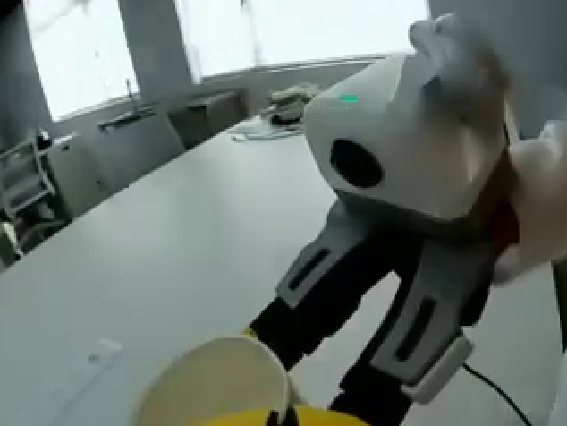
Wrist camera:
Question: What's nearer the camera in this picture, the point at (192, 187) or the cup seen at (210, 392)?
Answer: cup seen at (210, 392)

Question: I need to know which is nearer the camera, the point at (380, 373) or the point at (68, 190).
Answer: point at (380, 373)

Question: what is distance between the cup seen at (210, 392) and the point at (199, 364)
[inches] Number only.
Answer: 0.5

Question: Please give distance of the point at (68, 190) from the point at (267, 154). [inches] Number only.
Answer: 100.7

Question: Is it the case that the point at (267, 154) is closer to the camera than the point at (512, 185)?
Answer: No.

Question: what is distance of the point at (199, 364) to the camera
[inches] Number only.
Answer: 5.6

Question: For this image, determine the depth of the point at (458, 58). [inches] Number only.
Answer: 4.5

